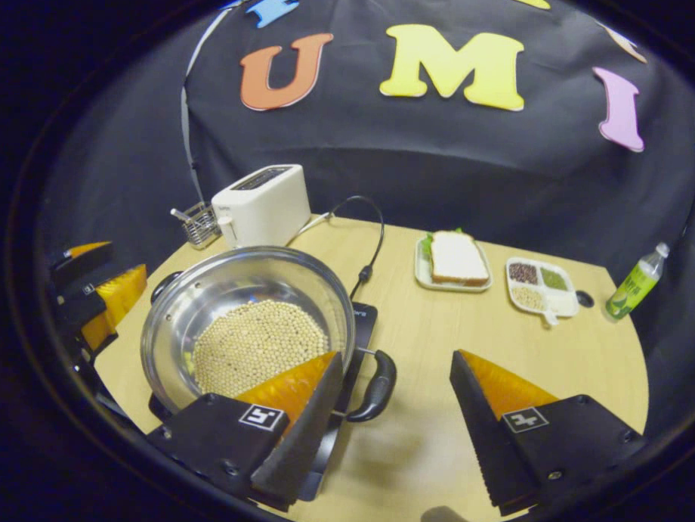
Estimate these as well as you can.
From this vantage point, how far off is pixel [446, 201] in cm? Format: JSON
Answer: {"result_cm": 59.1}
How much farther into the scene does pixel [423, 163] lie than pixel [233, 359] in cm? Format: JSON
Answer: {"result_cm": 31.7}
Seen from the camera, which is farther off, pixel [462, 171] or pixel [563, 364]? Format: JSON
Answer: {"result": "pixel [462, 171]"}
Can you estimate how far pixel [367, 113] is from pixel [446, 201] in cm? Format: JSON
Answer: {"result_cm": 34.0}
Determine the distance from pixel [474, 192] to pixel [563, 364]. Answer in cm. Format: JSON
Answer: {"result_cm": 50.8}
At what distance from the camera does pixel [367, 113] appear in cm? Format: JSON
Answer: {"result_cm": 49.7}
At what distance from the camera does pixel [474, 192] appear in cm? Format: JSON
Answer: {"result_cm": 54.6}
